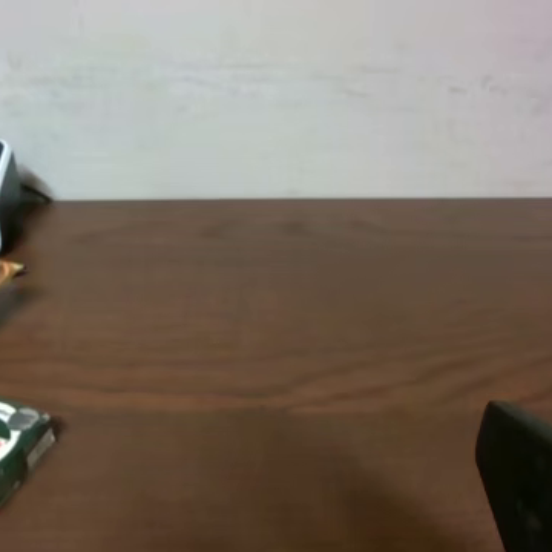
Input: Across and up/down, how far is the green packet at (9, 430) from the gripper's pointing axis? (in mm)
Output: 115 mm to the left, then 122 mm down
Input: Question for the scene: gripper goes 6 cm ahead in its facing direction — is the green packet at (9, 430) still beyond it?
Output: Yes
